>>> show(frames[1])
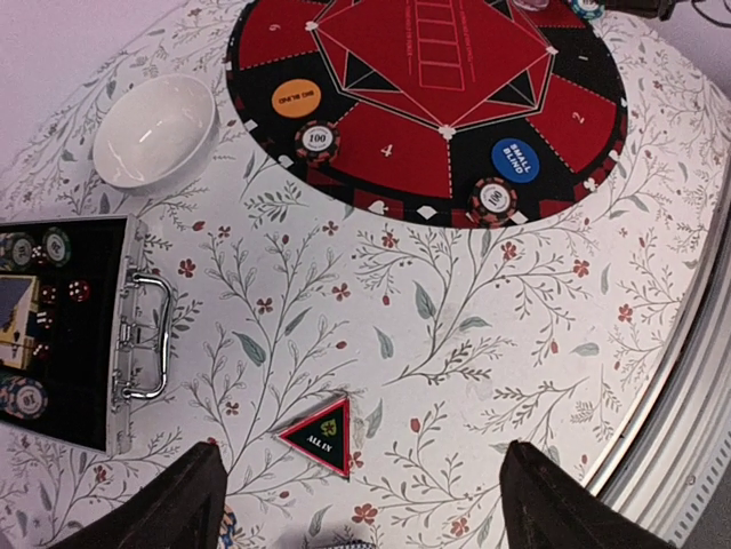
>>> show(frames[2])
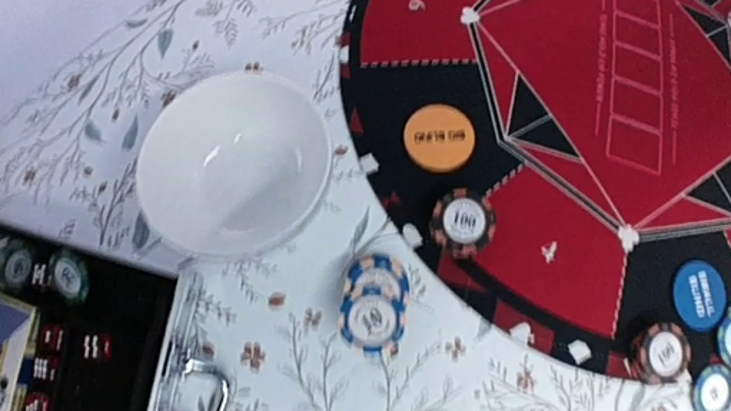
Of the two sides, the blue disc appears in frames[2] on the right.
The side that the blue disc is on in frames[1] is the right.
